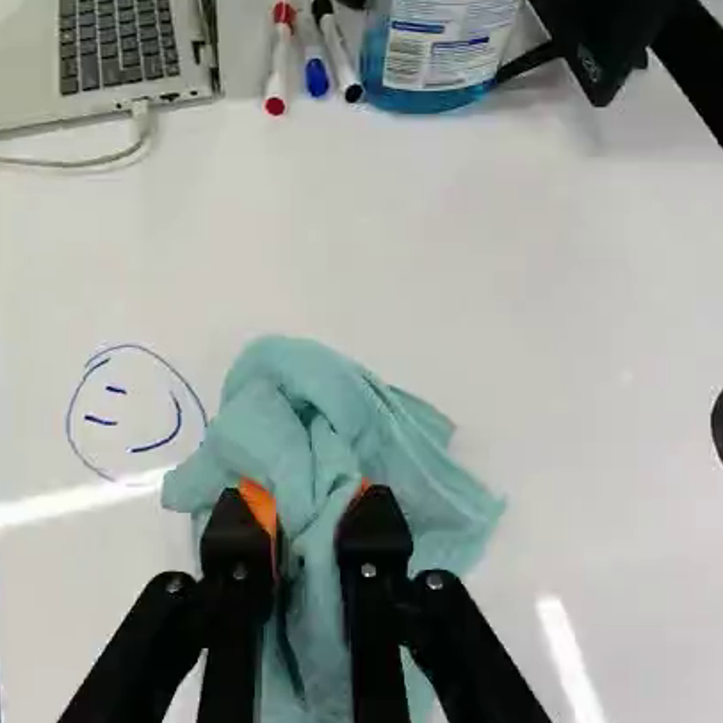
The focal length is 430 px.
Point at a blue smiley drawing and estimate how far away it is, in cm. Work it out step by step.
Location: (139, 417)
Endpoints: (82, 463), (175, 370)
Apparent size = sqrt((175 - 82)^2 + (463 - 370)^2) = 132 px
Actual size: about 8.2 cm
Depth = focal length * actual size / apparent size = 430 * 8.2 / 132 = 26.7 cm
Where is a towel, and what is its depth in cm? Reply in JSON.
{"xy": [344, 394], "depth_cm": 15.6}
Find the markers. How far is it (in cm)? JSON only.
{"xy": [312, 56], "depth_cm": 36.2}
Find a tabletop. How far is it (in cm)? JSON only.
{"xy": [522, 260], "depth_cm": 31.0}
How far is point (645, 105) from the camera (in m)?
0.356
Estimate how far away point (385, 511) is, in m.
0.132
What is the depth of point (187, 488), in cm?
16.1
